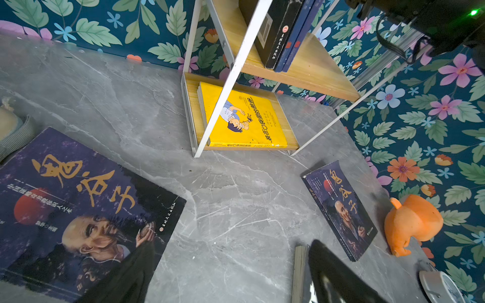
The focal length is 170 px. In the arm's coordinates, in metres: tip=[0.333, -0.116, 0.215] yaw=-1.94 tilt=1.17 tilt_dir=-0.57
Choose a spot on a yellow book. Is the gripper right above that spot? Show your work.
Yellow book: at (248, 126)
Spot straight below the gripper: (170, 277)
Gap right in the picture ≈ 0.107 m
Gap up in the picture ≈ 0.267 m
Picture right, in the arm's axes = (cos(yaw), sin(yaw)) = (cos(-1.94), sin(-1.94)) = (-0.361, -0.933)
Picture up, in the arm's axes = (-sin(yaw), cos(yaw)) = (0.933, -0.361)
Move = gap right × picture right + gap up × picture up = 0.107 × (-0.361, -0.933) + 0.267 × (0.933, -0.361) = (0.210, -0.196) m
New position = tip + move = (0.333, -0.116) + (0.210, -0.196) = (0.543, -0.312) m
Distance to move = √(0.210² + (-0.196)²) = 0.287 m
Lined up (within 0.02 m)? 0.287 ≥ 0.02, so no
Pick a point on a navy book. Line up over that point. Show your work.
Navy book: at (302, 35)
Spot straight below the gripper: (170, 277)
Gap right in the picture ≈ 0.057 m
Gap up in the picture ≈ 0.190 m
Picture right, in the arm's axes = (cos(yaw), sin(yaw)) = (cos(-1.94), sin(-1.94)) = (-0.361, -0.933)
Picture up, in the arm's axes = (-sin(yaw), cos(yaw)) = (0.933, -0.361)
Move = gap right × picture right + gap up × picture up = 0.057 × (-0.361, -0.933) + 0.190 × (0.933, -0.361) = (0.157, -0.122) m
New position = tip + move = (0.333, -0.116) + (0.157, -0.122) = (0.490, -0.238) m
Distance to move = √(0.157² + (-0.122)²) = 0.199 m
Lined up before the move (within 0.02 m)? 0.199 ≥ 0.02, so no
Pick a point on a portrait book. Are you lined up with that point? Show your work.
Portrait book: at (88, 220)
Spot straight below the gripper: (170, 277)
Gap right in the picture ≈ -0.117 m
Gap up in the picture ≈ 0.053 m
Picture right, in the arm's axes = (cos(yaw), sin(yaw)) = (cos(-1.94), sin(-1.94)) = (-0.361, -0.933)
Picture up, in the arm's axes = (-sin(yaw), cos(yaw)) = (0.933, -0.361)
Move = gap right × picture right + gap up × picture up = -0.117 × (-0.361, -0.933) + 0.053 × (0.933, -0.361) = (0.092, 0.090) m
New position = tip + move = (0.333, -0.116) + (0.092, 0.090) = (0.425, -0.026) m
Distance to move = √(0.092² + 0.090²) = 0.129 m
Lined up (within 0.02 m)? 0.129 ≥ 0.02, so no
